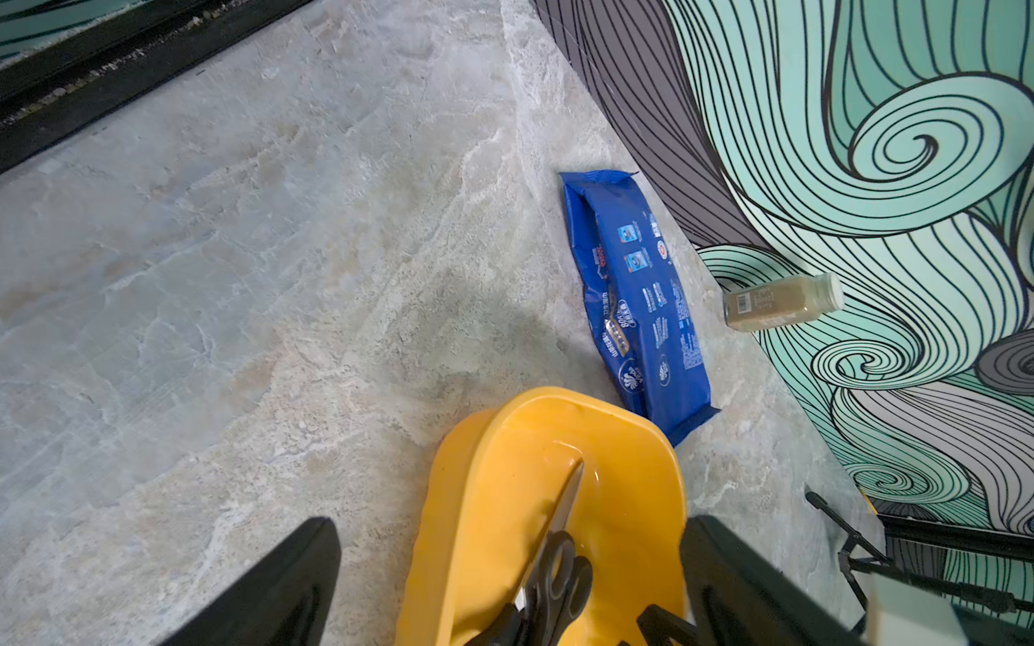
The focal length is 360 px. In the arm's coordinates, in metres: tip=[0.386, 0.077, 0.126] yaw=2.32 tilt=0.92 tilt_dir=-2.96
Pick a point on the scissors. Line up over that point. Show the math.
Scissors: at (554, 588)
Where the gripper would land: (380, 485)
Error right in the picture ~ 0.106 m
Error up in the picture ~ -0.061 m
Picture right, in the arm's axes = (cos(yaw), sin(yaw)) = (cos(2.32), sin(2.32)) = (-0.681, 0.732)
Picture up, in the arm's axes = (-sin(yaw), cos(yaw)) = (-0.732, -0.681)
Move = error right * picture right + error up * picture up = 0.106 * (-0.681, 0.732) + (-0.061) * (-0.732, -0.681) = (-0.028, 0.119) m
Goal = tip + move = (0.386, 0.077) + (-0.028, 0.119) = (0.358, 0.196) m
Distance to move = sqrt((-0.028)**2 + 0.119**2) = 0.122 m
Already lined up (within 0.02 m)? 0.122 >= 0.02, so no
